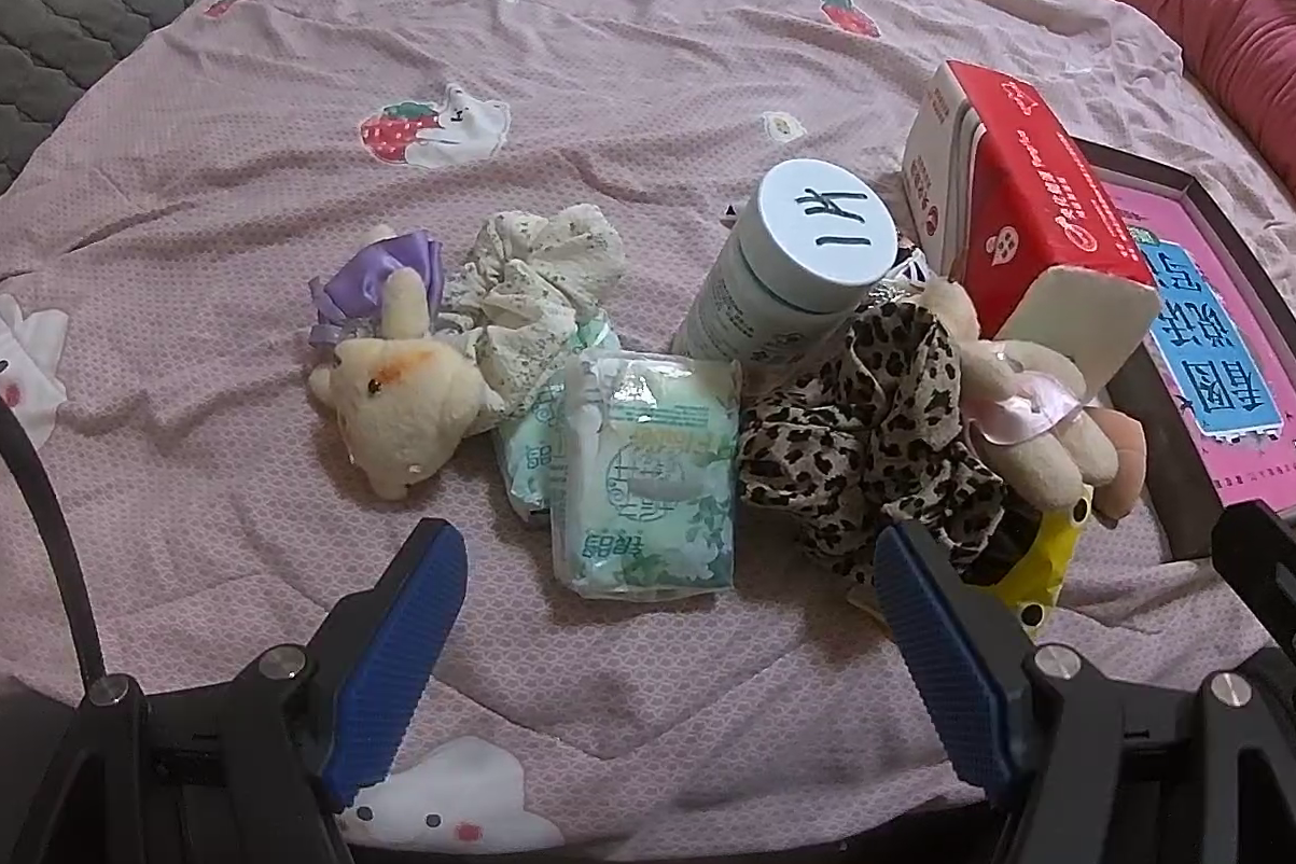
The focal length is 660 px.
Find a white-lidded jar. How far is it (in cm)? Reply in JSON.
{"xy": [792, 273], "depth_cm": 19.1}
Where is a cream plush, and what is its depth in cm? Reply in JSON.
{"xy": [393, 396], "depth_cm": 19.8}
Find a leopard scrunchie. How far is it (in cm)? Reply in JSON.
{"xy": [856, 434], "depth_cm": 19.9}
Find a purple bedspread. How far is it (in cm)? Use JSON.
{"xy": [576, 46], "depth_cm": 44.8}
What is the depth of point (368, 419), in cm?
19.9
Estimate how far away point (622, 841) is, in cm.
17.7
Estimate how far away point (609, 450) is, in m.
0.20
